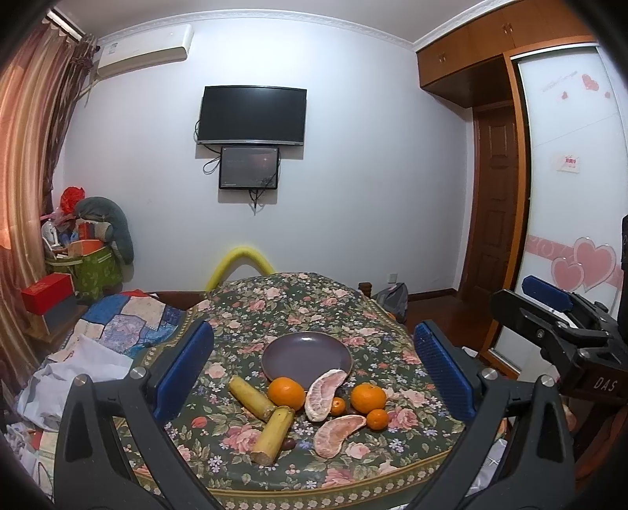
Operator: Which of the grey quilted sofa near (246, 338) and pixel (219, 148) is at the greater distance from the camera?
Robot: grey quilted sofa not found
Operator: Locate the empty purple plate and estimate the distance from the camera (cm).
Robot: (306, 353), 52 cm
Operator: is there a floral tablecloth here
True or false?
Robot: true
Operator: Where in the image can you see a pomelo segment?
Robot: (324, 393)
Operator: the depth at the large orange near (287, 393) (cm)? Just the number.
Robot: 34
